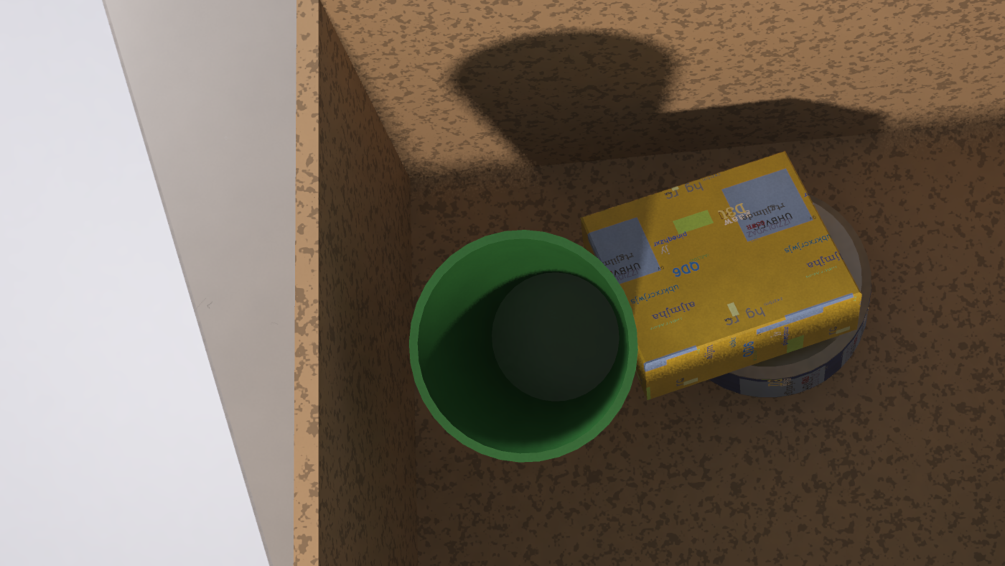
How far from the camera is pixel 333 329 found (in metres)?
0.593

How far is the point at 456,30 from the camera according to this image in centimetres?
64.3

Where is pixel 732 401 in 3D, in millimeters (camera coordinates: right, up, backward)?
(97, -50, -712)

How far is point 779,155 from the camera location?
681 millimetres

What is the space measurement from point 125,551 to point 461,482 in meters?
0.842

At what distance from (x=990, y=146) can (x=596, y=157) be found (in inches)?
6.77

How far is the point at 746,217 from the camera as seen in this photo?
666 mm

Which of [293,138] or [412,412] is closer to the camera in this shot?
[412,412]

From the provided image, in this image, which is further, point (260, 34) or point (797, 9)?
point (260, 34)

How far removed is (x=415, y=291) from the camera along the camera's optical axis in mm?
751

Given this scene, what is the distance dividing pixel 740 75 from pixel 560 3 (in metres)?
0.098

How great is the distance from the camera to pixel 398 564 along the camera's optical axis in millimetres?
669

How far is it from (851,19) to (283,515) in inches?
12.42

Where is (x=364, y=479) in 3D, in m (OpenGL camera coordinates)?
(-0.051, -0.072, -0.620)

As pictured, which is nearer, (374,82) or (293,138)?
(374,82)

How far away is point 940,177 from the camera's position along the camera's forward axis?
0.732m

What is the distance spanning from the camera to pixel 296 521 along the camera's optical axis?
0.549m
